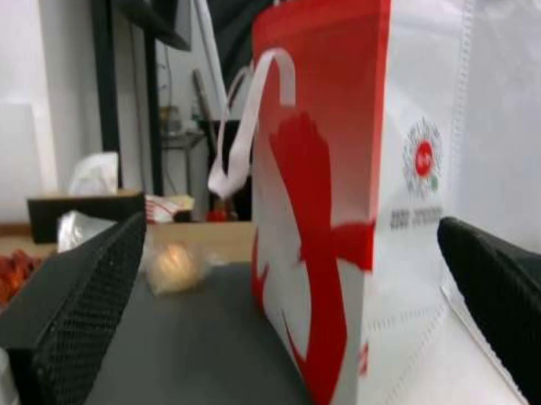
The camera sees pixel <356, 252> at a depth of twenty-four centimetres.
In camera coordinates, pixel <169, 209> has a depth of one hundred thirty-one centimetres.
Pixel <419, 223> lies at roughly twenty-five centimetres from the camera.
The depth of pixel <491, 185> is twenty-seven centimetres.
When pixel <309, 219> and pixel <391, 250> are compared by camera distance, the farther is pixel <309, 219>.
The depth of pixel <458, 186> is twenty-six centimetres.
